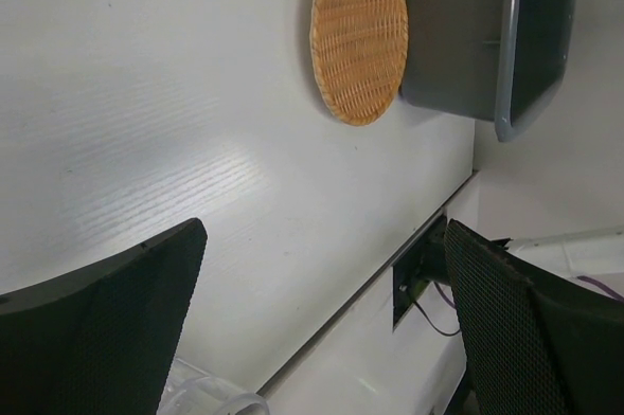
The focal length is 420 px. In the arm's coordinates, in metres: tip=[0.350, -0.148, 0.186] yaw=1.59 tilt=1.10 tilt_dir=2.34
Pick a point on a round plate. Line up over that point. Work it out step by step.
Round plate: at (358, 17)
Going straight down, the gripper lands at: (91, 166)
Gap right in the image ≈ 0.268 m
Gap up in the image ≈ 0.114 m
Image right, in the arm's axes = (cos(yaw), sin(yaw)) = (cos(1.59), sin(1.59)) = (-0.019, 1.000)
Image up, in the arm's axes = (-sin(yaw), cos(yaw)) = (-1.000, -0.019)
Move = gap right × image right + gap up × image up = 0.268 × (-0.019, 1.000) + 0.114 × (-1.000, -0.019) = (-0.119, 0.266) m
Goal = tip + move = (0.350, -0.148) + (-0.119, 0.266) = (0.231, 0.118) m
Length of the move = √((-0.119)² + 0.266²) = 0.291 m
Lined up before moving (within 0.02 m)? 0.291 ≥ 0.02, so no
